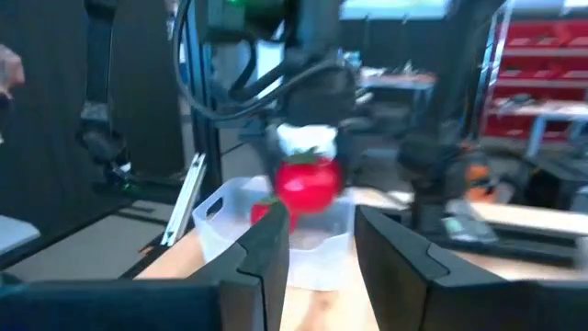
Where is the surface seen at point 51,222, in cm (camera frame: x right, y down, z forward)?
(-160.2, 36.3, 193.6)

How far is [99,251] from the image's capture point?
6.203 feet

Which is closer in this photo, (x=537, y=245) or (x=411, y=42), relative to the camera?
(x=537, y=245)

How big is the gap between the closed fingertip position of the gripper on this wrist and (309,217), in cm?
36.3

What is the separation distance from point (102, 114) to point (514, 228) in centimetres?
72.5

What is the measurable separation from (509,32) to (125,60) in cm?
375.4

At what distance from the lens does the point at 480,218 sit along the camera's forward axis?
1.571 feet

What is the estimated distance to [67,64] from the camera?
190.4 cm

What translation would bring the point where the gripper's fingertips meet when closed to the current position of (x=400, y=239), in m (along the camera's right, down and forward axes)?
(0.017, 0.001, -0.029)

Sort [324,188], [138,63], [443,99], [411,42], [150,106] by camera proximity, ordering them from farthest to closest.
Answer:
[411,42], [150,106], [138,63], [443,99], [324,188]

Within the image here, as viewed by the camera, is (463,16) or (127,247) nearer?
(463,16)

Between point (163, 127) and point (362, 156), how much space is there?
2653mm

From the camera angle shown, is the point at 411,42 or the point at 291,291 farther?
the point at 411,42

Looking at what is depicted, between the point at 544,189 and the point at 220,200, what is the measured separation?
203.6 centimetres

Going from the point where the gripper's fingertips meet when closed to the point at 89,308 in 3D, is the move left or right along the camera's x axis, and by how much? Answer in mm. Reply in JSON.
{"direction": "left", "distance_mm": 35}

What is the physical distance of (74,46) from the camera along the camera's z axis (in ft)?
6.343

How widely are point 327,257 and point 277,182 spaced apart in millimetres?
110

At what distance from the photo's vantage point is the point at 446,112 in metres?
0.390

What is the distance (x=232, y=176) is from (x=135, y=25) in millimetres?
2245

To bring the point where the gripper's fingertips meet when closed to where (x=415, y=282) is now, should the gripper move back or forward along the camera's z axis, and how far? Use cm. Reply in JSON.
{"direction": "back", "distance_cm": 4.4}

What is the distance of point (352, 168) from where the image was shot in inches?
12.11

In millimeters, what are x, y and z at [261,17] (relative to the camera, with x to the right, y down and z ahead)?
(-28, -122, 241)

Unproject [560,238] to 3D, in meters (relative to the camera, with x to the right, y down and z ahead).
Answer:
(0.389, 0.104, 0.433)

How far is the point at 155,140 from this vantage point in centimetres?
256.5

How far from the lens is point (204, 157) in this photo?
0.497 meters

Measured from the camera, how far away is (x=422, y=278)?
6.2 centimetres

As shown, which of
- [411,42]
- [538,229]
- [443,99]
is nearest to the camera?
[443,99]
